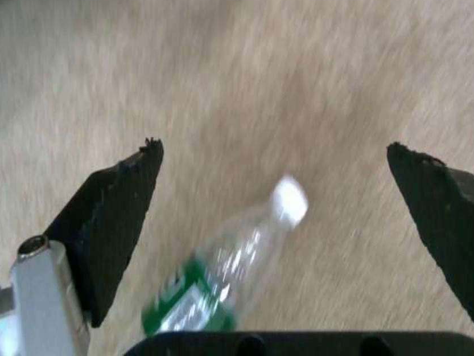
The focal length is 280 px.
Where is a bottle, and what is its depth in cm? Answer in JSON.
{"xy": [224, 277], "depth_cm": 21.3}
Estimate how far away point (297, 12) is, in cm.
30.1
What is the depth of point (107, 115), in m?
0.292
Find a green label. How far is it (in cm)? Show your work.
Pixel: (186, 305)
Endpoints: (145, 332), (212, 293)
Span in the image = sqrt((212 - 145)^2 + (332 - 293)^2) = 78 px
Actual span: about 5.4 cm
Distance from the camera = focal length * actual span / span in the image = 280 * 5.4 / 78 = 19.4 cm
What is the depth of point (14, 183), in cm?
28.5
